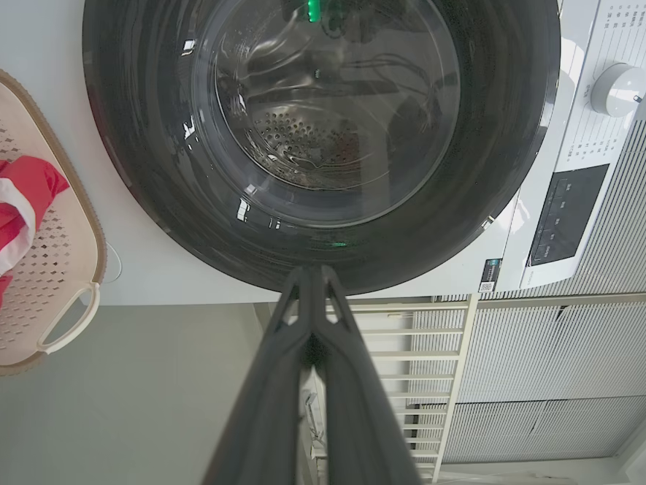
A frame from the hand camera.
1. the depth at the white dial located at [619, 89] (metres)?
0.367 metres
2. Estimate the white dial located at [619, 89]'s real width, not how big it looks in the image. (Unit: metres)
0.052 metres
